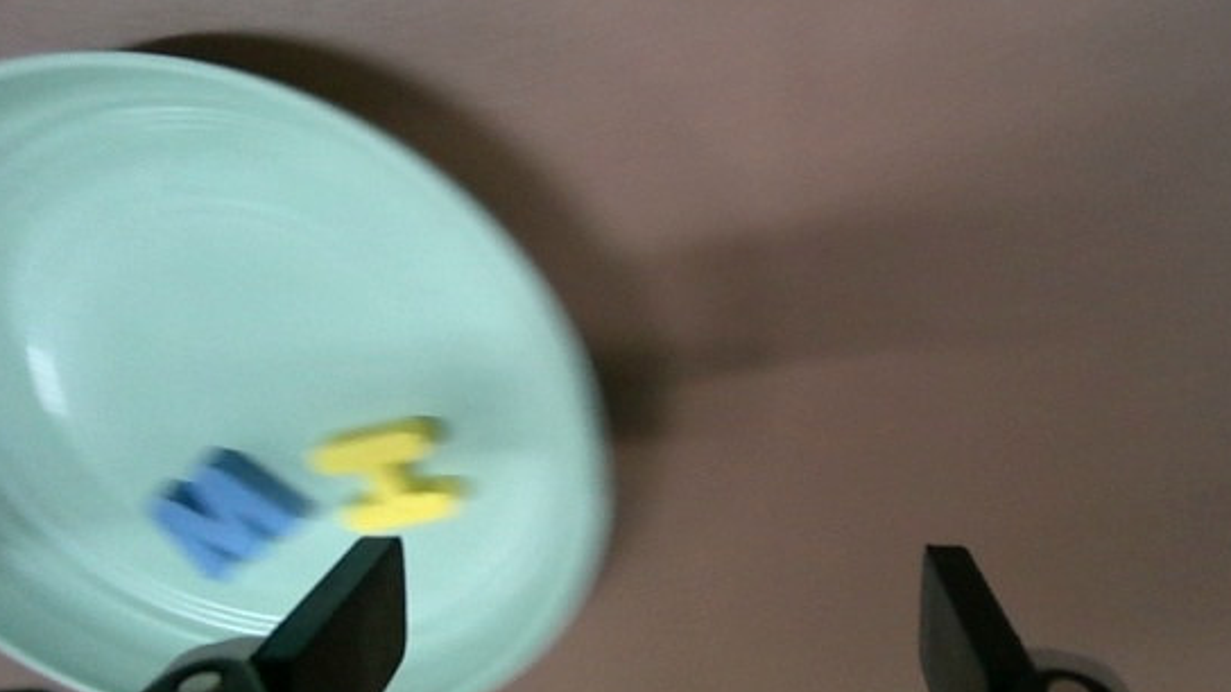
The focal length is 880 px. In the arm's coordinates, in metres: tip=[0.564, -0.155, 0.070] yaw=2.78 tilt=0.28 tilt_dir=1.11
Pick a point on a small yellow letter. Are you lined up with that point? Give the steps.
Small yellow letter: pixel (379, 451)
Going straight down, the gripper lands at: (687, 394)
Error right in the picture: about -0.082 m
Error up in the picture: about -0.012 m
Picture right, in the arm's axes = (cos(yaw), sin(yaw)) = (cos(2.78), sin(2.78)) = (-0.935, 0.354)
Picture up, in the arm's axes = (-sin(yaw), cos(yaw)) = (-0.354, -0.935)
Move = error right * picture right + error up * picture up = -0.082 * (-0.935, 0.354) + (-0.012) * (-0.354, -0.935) = (0.081, -0.018) m
New position = tip + move = (0.564, -0.155) + (0.081, -0.018) = (0.645, -0.173) m
Distance to move = sqrt(0.081^2 + (-0.018)^2) = 0.083 m
Lined up (within 0.02 m)? 0.083 >= 0.02, so no
